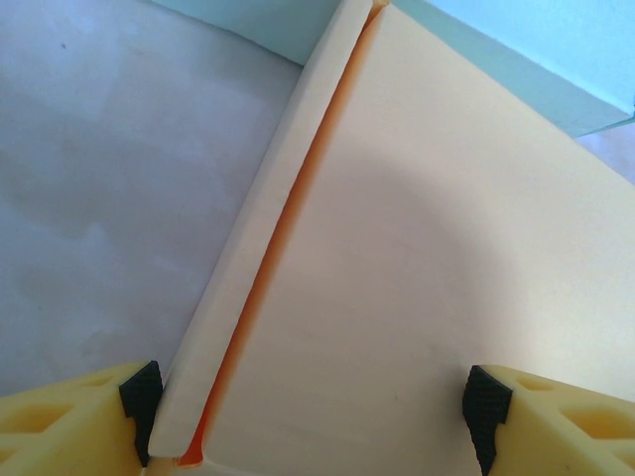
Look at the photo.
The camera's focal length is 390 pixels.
farther from camera (the point at [538, 324] vs the point at [226, 364]) = the point at [538, 324]
distance the point at [142, 272] to the point at [486, 370] = 9 cm
distance from camera to the point at [478, 34] = 9 cm
the point at [142, 272] distance from lens = 10 cm
the point at [581, 332] camera distance = 10 cm
lens-to-point at [444, 439] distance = 9 cm
camera depth of the point at [486, 370] = 9 cm
